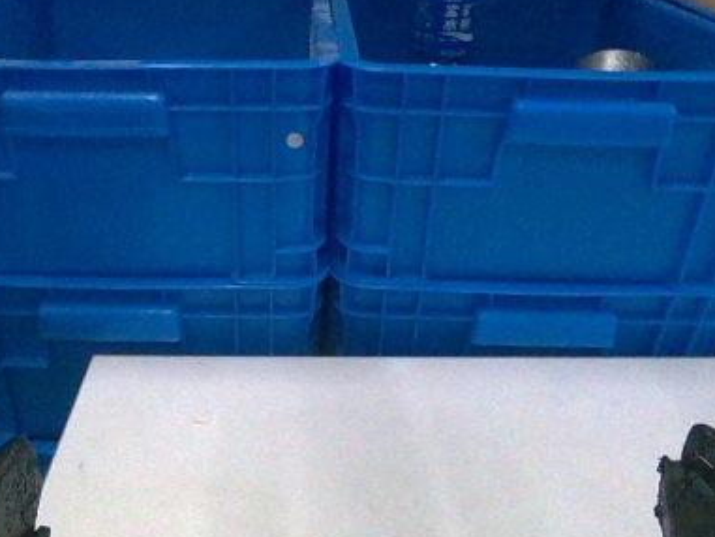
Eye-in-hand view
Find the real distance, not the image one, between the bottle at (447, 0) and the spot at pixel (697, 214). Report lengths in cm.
35.5 centimeters.

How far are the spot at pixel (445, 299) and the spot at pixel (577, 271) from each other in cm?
9.5 centimeters.

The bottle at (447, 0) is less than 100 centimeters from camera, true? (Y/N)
Y.

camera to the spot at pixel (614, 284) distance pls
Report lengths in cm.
56.8 centimeters.

